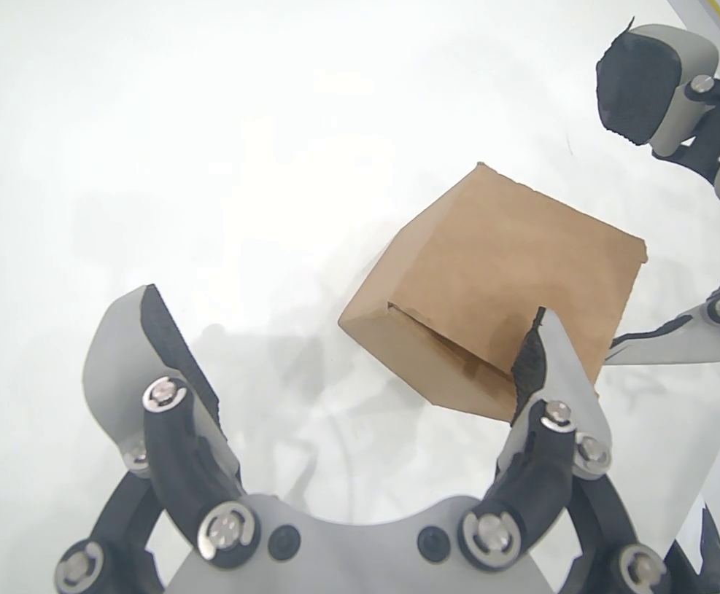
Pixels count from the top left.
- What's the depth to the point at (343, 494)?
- 0.190 m
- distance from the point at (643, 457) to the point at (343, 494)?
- 0.246 m
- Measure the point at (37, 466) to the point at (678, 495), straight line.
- 0.439 m
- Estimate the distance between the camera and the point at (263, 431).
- 0.184 m
